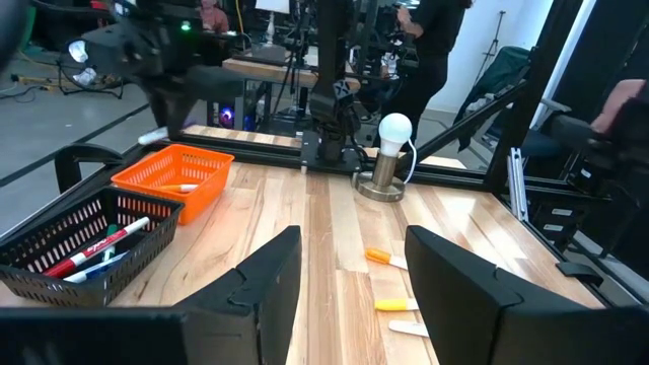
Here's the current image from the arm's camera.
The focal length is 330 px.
### Towing the round white bulb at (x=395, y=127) and the yellow marker at (x=390, y=304) away from the lens together, is the round white bulb the trailing one?
no

### Suppose someone stood far beyond both objects, looking straight back toward the camera. Which would be farther from them, the round white bulb or the white-capped marker at (x=402, y=325)?
the white-capped marker

### Would the yellow marker at (x=390, y=304) have a smaller row number than the round white bulb in an image array where row 0 is the top?
no

